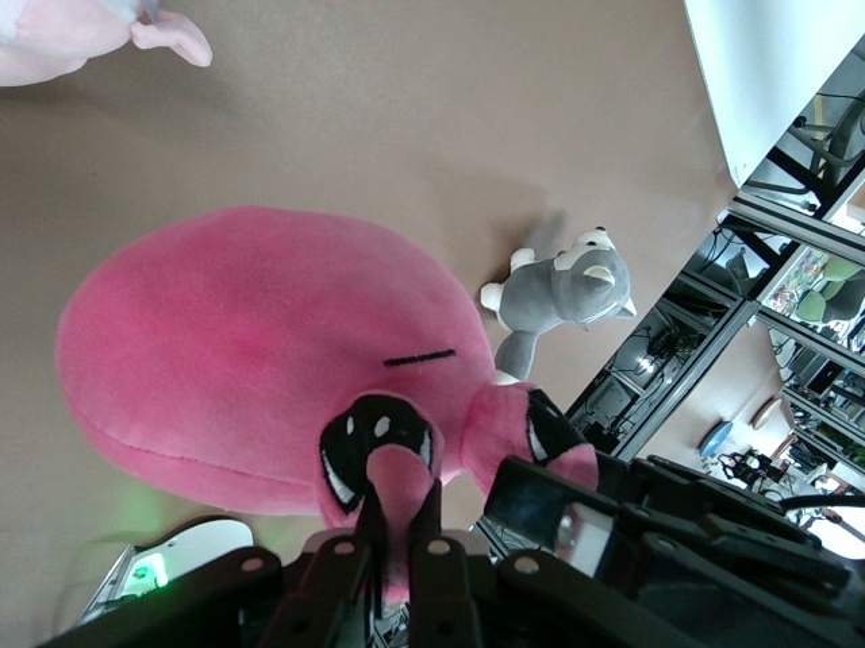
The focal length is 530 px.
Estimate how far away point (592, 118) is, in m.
0.711
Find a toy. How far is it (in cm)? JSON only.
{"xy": [269, 365], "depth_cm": 18.9}
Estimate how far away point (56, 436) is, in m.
0.504
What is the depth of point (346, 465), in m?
0.161
